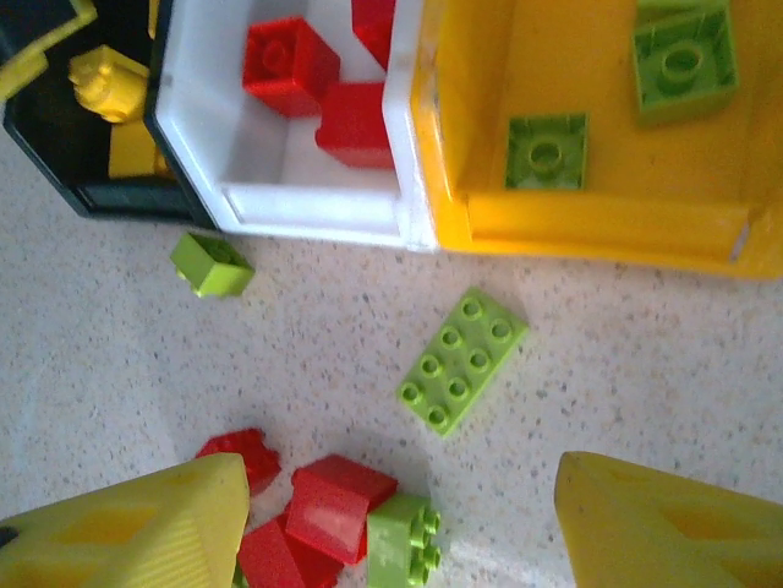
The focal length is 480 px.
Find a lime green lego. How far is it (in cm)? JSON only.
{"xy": [480, 333], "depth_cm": 21.2}
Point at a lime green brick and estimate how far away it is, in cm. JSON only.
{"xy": [404, 526], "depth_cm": 19.8}
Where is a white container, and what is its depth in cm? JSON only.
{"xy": [257, 168], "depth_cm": 25.5}
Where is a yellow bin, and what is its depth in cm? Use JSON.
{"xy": [498, 76], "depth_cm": 21.2}
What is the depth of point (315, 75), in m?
0.234
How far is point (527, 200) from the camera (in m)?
0.172
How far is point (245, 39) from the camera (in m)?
0.235
